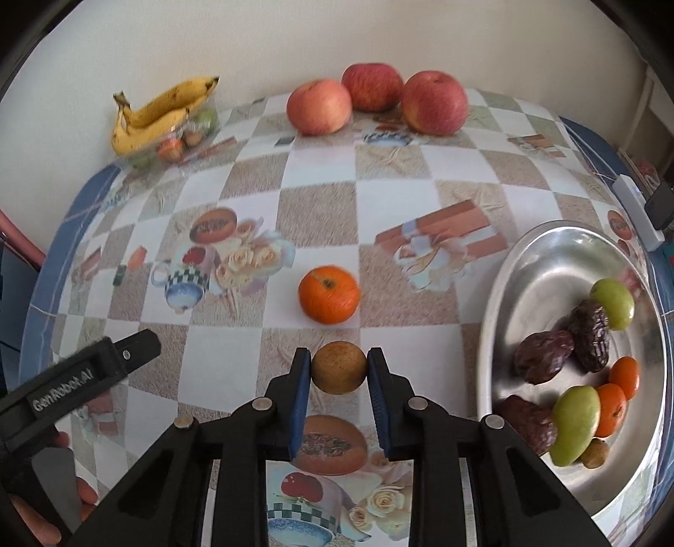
Looking at this photo, what's the depth of the spot at (219, 226)? Roughly is fine. Use a full sentence.
From the lens, the spot at (219, 226) is about 21 cm away.
Tell me how far into the scene the spot at (211, 318) sits, measured from the camera. Roughly is fine. Use a full sentence.
The spot at (211, 318) has a depth from the camera of 18 cm.
Out of the spot at (327, 126) and the spot at (236, 319), which one is the farther away? Use a full sentence.
For the spot at (327, 126) versus the spot at (236, 319), the deeper object is the spot at (327, 126).
What's the straight distance from the spot at (327, 126) over to the spot at (359, 181)? Roughly is fine. Use a full sentence.
The 3D distance between the spot at (327, 126) and the spot at (359, 181) comes to 9 cm.
What's the spatial distance between the spot at (445, 395) and the spot at (219, 226)? Roughly is fine. Use a full sentence.
The segment joining the spot at (445, 395) and the spot at (219, 226) has a length of 22 cm.
From where the camera stands, is the spot at (445, 395) or the spot at (359, 181) closer? Use a full sentence.
For the spot at (445, 395) versus the spot at (359, 181), closer to the camera is the spot at (445, 395).
